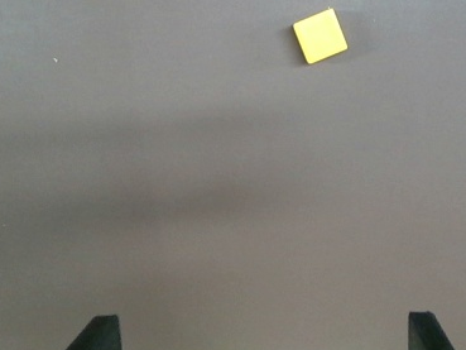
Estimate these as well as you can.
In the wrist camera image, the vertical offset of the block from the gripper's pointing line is 14 cm up.
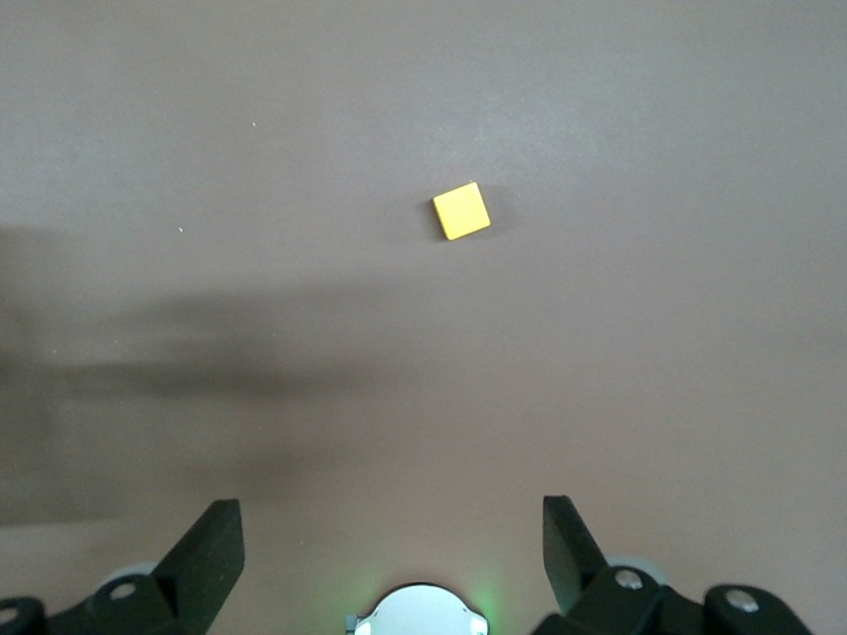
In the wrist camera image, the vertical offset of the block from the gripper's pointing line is 13 cm up.
